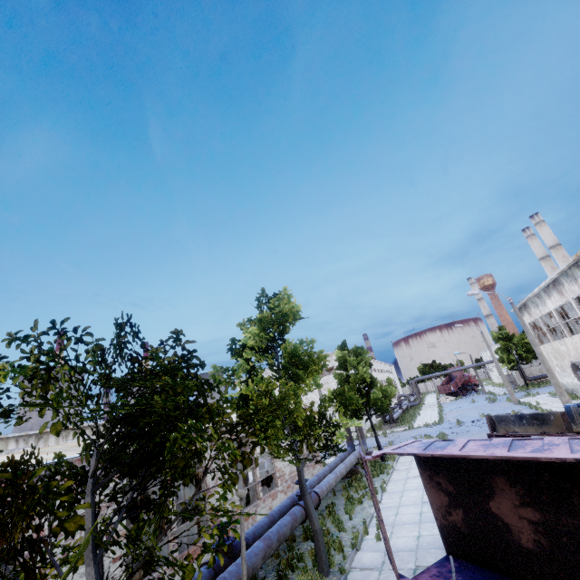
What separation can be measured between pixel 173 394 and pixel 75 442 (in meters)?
12.3

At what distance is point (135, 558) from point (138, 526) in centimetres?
167

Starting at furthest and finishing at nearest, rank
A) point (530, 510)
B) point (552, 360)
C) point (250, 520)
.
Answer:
point (552, 360) > point (250, 520) > point (530, 510)

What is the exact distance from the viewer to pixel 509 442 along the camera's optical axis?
6.55 metres

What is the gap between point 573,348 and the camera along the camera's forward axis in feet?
82.1

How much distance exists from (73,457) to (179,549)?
8.87 m

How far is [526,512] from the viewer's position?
660 cm

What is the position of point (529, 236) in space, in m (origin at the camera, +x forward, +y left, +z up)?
(70.62, -58.38, 13.13)

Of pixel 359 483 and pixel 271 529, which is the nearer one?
pixel 271 529

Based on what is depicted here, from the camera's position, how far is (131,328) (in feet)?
16.4

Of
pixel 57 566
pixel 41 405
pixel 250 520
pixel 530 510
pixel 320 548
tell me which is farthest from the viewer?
pixel 250 520

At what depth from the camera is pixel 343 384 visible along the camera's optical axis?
2378cm

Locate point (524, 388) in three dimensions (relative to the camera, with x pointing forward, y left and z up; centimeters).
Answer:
(4472, -3612, -1516)

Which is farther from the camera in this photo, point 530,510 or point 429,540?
point 429,540

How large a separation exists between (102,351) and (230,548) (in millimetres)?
8542

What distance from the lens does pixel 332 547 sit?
10.7 m

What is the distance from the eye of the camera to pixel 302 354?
11609 millimetres

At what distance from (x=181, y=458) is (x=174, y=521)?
87cm

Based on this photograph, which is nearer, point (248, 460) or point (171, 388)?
point (248, 460)

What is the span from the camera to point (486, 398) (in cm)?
4419

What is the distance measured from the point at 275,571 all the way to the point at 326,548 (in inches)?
76.7

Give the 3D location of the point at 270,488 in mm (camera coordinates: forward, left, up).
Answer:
(17672, 1187, -12122)

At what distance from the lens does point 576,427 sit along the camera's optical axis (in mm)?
9375
